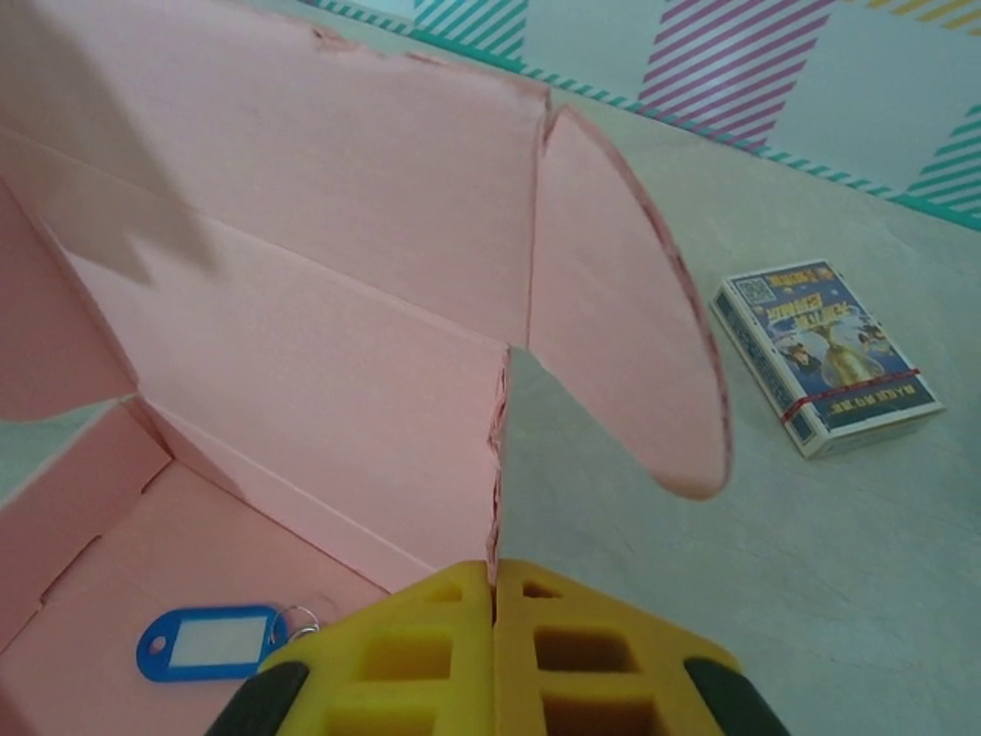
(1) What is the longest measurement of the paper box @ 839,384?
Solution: 9cm
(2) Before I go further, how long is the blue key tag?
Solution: 5cm
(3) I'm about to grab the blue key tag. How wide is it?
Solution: 2cm
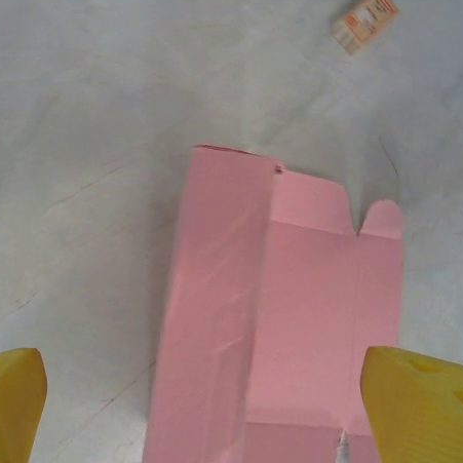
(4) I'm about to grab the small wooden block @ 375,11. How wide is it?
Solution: 3cm
